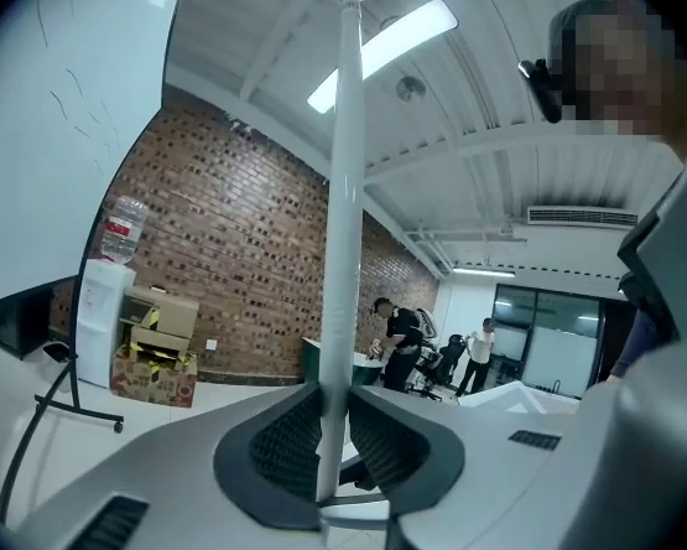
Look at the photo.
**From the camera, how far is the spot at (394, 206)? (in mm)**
The camera is 2884 millimetres from the spot at (394, 206).

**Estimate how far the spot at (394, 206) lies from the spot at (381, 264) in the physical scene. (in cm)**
Approximately 96.6 centimetres.

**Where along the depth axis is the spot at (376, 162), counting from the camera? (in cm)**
It's 223.0 centimetres away.

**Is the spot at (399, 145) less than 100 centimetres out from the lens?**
No.

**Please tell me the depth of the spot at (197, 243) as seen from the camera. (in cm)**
129.6 centimetres from the camera.

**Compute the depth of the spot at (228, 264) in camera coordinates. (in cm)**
Roughly 148.1 centimetres.

